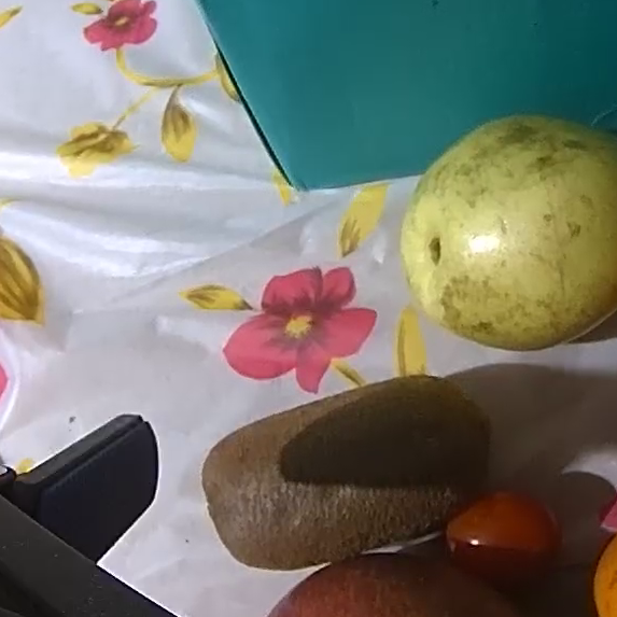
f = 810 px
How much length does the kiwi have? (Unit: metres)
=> 0.070
